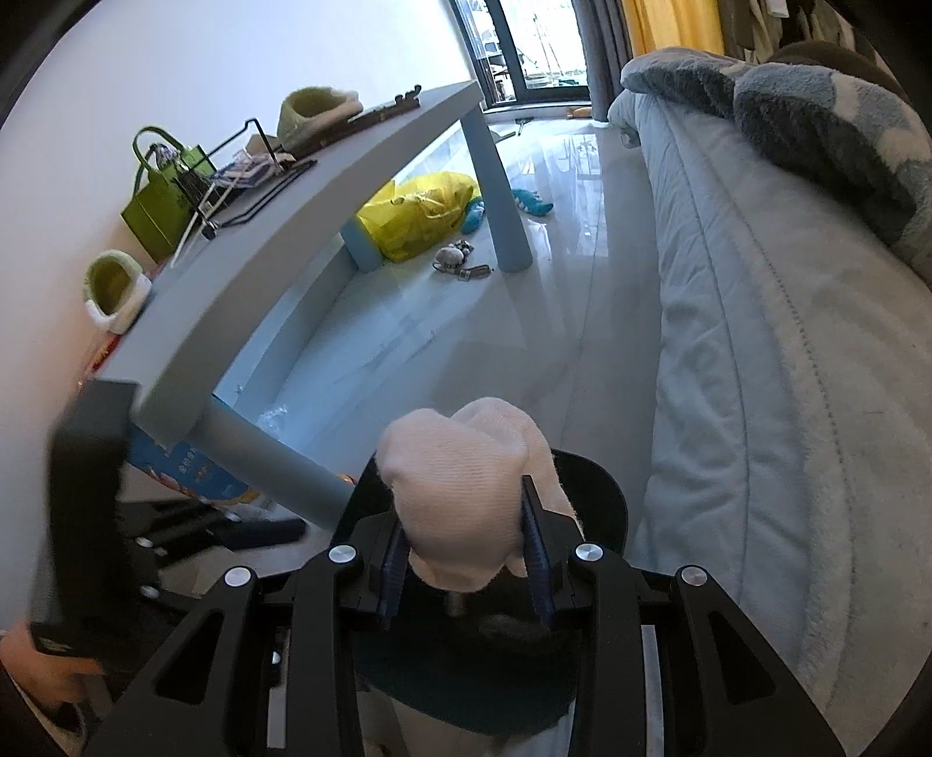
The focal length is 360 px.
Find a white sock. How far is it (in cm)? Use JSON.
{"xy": [459, 489], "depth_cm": 9.1}
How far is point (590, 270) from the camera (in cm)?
75.0
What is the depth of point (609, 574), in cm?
6.7
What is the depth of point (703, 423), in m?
0.170
